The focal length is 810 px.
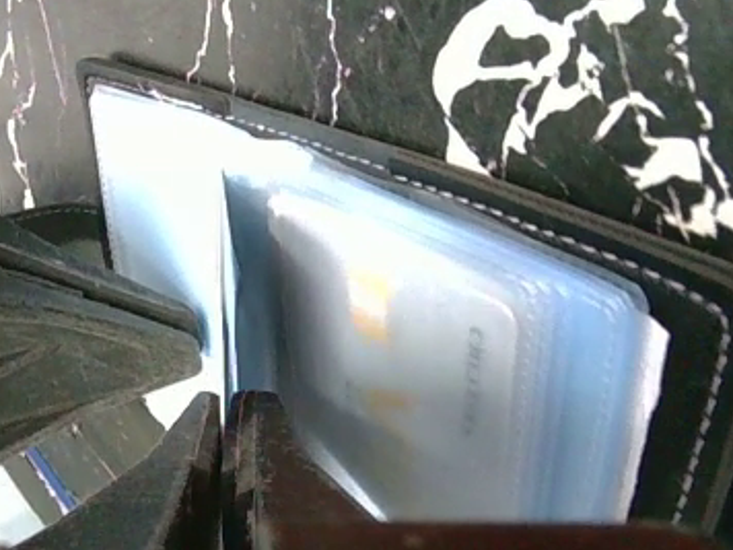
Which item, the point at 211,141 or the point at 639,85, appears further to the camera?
the point at 211,141

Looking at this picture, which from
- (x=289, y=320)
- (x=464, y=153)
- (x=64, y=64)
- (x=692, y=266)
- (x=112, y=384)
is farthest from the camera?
(x=64, y=64)

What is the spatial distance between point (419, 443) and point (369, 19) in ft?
0.213

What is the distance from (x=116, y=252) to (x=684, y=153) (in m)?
0.142

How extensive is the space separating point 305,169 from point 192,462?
2.15 inches

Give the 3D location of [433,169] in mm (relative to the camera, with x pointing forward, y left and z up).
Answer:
(122, -9, 15)

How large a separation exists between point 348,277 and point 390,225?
1.3 centimetres

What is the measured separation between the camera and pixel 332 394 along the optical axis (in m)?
0.141

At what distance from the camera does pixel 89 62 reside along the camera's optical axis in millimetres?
191

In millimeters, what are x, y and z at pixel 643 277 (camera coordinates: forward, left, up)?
(98, -32, 0)

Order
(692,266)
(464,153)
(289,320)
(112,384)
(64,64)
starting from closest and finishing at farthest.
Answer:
(692,266)
(464,153)
(289,320)
(112,384)
(64,64)

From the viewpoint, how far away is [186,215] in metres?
0.169

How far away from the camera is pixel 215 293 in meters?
0.172

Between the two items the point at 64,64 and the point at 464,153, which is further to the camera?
the point at 64,64

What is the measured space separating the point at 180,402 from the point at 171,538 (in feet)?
0.434

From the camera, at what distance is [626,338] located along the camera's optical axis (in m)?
0.098

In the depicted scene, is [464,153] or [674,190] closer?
[674,190]

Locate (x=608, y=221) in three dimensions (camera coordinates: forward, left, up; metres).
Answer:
(0.105, -0.030, 0.007)

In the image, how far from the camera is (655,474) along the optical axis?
10.2cm

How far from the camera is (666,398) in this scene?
98mm

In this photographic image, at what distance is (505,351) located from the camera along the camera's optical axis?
0.109 m

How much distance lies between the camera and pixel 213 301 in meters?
0.174
